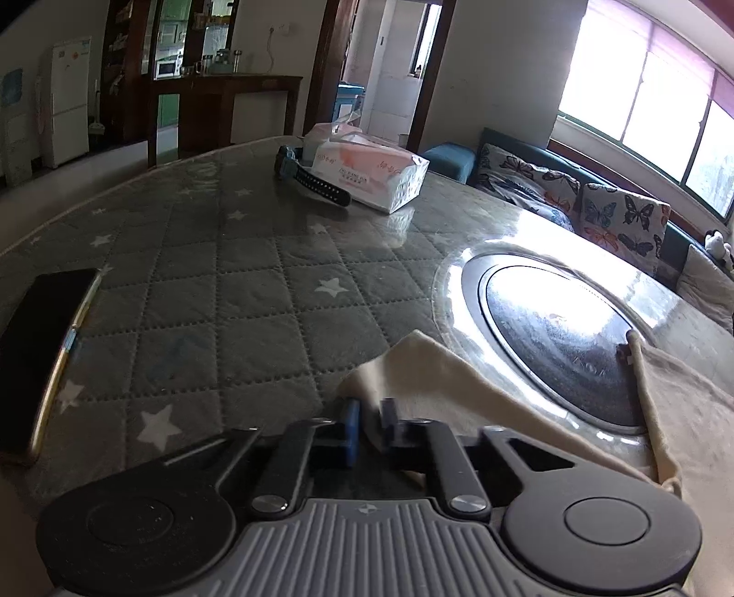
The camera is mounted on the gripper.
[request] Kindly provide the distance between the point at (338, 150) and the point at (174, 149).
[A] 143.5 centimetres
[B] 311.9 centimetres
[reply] B
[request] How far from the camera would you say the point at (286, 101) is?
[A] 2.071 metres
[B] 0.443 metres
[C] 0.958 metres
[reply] A
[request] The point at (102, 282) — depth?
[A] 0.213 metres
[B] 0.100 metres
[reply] A
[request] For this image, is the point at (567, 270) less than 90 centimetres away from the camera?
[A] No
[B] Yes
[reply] B
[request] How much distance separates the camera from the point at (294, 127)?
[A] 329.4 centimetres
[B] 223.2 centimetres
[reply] B
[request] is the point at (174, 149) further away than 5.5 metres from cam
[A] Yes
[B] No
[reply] B
